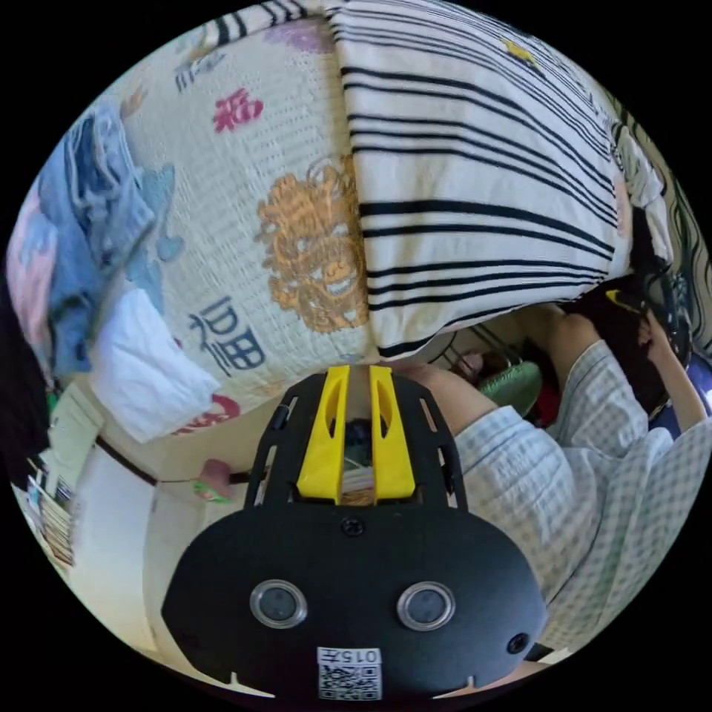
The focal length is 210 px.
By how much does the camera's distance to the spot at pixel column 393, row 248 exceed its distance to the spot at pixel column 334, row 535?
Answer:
0.158 metres.
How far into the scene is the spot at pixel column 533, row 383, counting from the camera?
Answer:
0.487 metres.
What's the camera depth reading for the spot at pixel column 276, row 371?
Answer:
0.278 metres.
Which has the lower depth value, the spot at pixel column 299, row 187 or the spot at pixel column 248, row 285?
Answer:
The spot at pixel column 299, row 187.
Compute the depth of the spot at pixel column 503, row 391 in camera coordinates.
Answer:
0.474 metres.
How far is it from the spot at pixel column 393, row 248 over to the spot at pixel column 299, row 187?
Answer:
0.118 metres.
